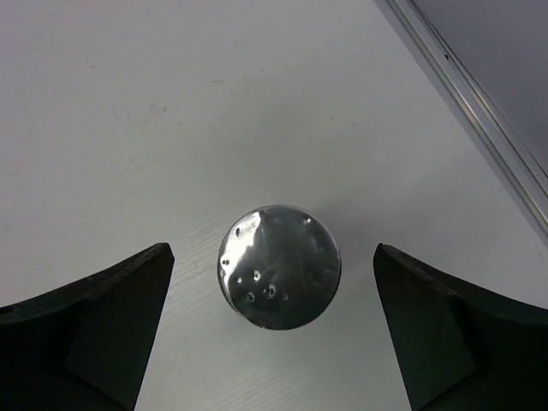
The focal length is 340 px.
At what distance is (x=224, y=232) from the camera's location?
0.977ft

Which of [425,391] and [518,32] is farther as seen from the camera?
[518,32]

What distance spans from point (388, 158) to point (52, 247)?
311 millimetres

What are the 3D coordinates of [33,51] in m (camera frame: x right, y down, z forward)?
(-0.230, -0.148, 0.324)

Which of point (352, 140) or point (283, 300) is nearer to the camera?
point (283, 300)

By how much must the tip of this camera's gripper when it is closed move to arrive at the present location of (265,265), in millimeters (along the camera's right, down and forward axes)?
(-3, 7, 1)

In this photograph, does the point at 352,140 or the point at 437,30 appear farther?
the point at 437,30

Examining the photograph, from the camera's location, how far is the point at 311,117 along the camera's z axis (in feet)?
1.024

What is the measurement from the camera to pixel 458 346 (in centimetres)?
8.0

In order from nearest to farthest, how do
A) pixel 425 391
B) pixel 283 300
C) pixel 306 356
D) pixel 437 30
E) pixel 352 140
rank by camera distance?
pixel 425 391, pixel 283 300, pixel 306 356, pixel 352 140, pixel 437 30

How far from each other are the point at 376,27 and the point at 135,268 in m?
0.322

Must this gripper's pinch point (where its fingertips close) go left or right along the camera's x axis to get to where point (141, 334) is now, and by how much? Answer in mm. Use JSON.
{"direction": "left", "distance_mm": 45}

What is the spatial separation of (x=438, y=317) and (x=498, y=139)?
0.313 m

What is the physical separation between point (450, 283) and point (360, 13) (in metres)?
0.315

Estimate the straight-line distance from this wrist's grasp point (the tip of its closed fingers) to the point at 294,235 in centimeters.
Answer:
1.3

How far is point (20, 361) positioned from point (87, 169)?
0.279 metres

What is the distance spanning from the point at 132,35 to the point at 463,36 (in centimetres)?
33.2

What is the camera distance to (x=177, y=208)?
0.301 m

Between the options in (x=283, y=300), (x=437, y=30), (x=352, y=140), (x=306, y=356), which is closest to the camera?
(x=283, y=300)

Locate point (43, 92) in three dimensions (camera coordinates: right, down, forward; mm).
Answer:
(-217, -107, 318)

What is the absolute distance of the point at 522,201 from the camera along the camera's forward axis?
0.311 meters

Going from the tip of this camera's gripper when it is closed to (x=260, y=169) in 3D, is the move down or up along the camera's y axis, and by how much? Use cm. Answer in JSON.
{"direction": "up", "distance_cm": 5.2}

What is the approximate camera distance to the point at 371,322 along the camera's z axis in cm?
28.6

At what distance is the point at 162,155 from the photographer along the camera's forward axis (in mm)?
308

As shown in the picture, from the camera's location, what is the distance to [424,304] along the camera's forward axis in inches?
3.88

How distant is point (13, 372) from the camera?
0.062m

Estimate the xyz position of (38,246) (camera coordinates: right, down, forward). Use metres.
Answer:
(-0.207, 0.037, 0.297)
